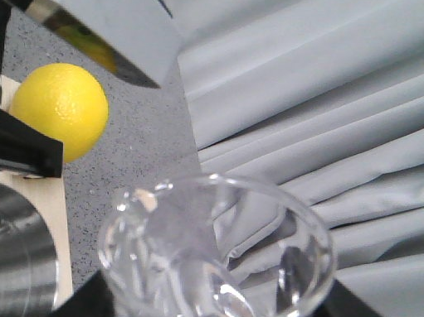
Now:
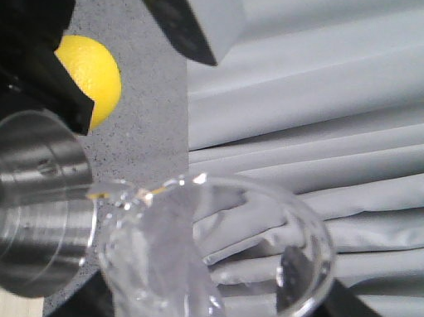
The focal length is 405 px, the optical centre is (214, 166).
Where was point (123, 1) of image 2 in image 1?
hidden
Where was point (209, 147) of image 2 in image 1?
[217, 143]
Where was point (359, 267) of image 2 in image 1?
[389, 231]
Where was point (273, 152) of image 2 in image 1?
[280, 134]
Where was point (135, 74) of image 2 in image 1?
[127, 87]
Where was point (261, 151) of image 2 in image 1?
[268, 136]
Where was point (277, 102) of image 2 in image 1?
[274, 83]
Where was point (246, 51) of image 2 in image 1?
[234, 40]
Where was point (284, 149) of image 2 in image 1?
[290, 129]
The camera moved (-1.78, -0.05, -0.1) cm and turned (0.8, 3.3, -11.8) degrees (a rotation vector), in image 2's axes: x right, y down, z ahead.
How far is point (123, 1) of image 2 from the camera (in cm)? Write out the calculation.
Same point in image 1: hidden, so can't triangulate
Depth ≈ 51.2 cm
